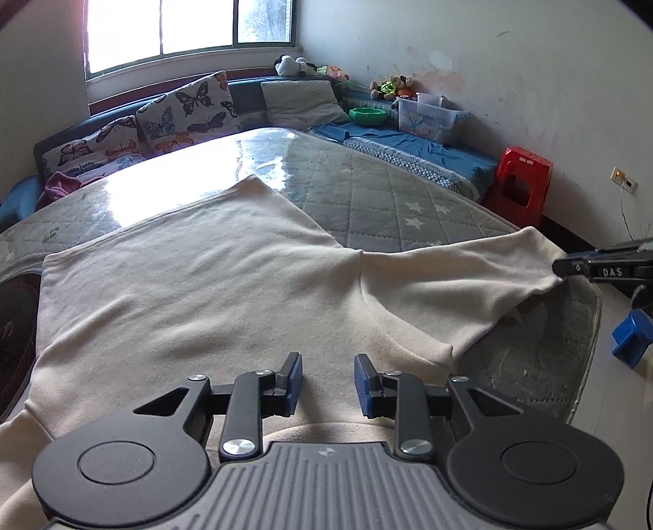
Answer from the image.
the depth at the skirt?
Skirt not found
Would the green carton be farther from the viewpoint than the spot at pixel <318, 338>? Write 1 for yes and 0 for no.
Not in frame
Point to a red stool.
<523, 184>
